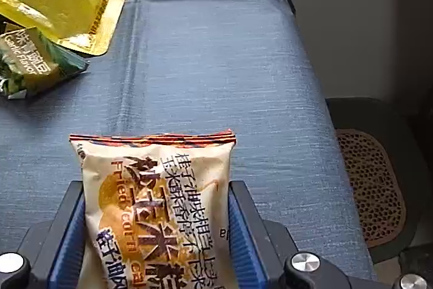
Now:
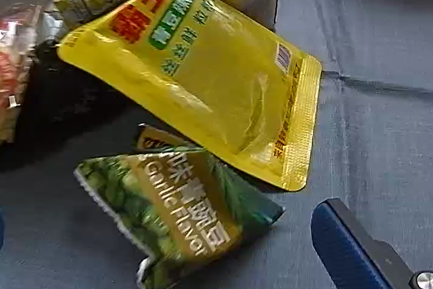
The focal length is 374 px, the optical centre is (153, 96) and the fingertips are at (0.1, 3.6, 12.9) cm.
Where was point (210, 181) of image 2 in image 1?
[38, 42]
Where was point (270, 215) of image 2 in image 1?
[79, 65]
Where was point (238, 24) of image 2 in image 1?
out of view
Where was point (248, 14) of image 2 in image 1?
out of view
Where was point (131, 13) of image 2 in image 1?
out of view
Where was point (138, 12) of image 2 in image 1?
out of view
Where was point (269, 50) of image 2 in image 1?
out of view
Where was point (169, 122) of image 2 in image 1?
[19, 23]
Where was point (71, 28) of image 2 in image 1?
out of view
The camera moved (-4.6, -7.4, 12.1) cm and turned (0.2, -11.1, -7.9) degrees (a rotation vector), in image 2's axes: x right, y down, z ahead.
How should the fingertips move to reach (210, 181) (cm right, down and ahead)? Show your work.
Match in image 1: (38, 42)
Lens distortion: small
Corrected for the turn = (38, 42) rotated by (-0.2, 11.1, 7.9) degrees = (122, 35)
Shift in y = 35 − 181 = -146 px
Pixels from centre = 35 − 96 = -61 px
Depth = (focal length × move down − pixels from centre × move ahead) / shift = (374 × (-7.4) − (-61) × 12.1) / (-146) = (-2767.6 − (-738.1)) / (-146) = -2029.5 / (-146) = 13.9 cm
Right of the camera = (x − centre x) × depth / focal length = (210 − 153) × 13.9 / 374 = 2.1 cm
Down from the camera = (y − centre y) × depth / focal length = (181 − 96) × 13.9 / 374 = 3.2 cm
From the fingertips = (right, down, depth) − fingertips = (2.1, 3.2, 13.9) − (0.1, 3.6, 12.9) = (2.0, -0.4, 1.0) cm
Between the fingers? maybe
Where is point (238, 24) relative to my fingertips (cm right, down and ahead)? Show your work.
Match in image 1: out of view, so can't triangulate
Estimated depth ≈ 17.9 cm
Right of the camera ≈ 4.2 cm
Down from the camera ≈ -3.6 cm
From the fingertips = (right, down, depth) − fingertips = (4.2, -3.6, 17.9) − (0.1, 3.6, 12.9) = (4.1, -7.2, 5.0) cm
Between the fingers? no
